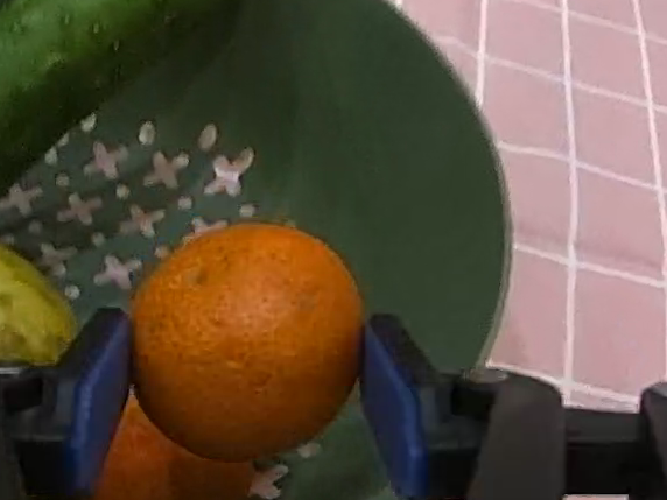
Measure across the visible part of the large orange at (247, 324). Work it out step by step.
True size ≈ 4.1 cm
Edge pixels: (247, 224), (247, 459)
Size in the image = 459 - 224 = 235 px
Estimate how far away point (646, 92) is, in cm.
34.4
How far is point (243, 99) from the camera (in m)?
0.28
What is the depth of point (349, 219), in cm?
25.4
